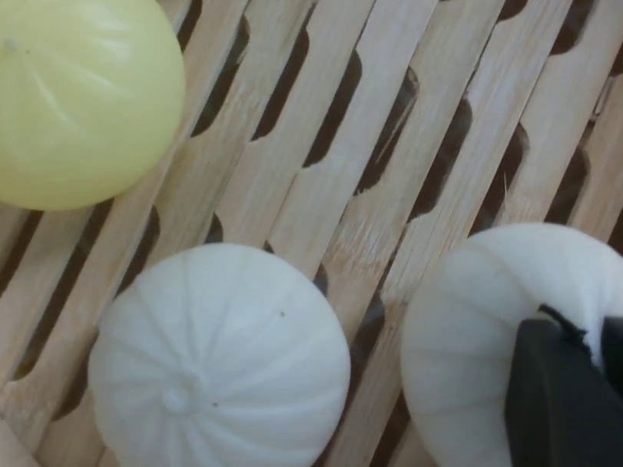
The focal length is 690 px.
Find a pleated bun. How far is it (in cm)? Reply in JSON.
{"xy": [470, 344], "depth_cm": 12.6}
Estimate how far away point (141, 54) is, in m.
0.14
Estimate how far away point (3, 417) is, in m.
0.16
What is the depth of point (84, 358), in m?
0.16
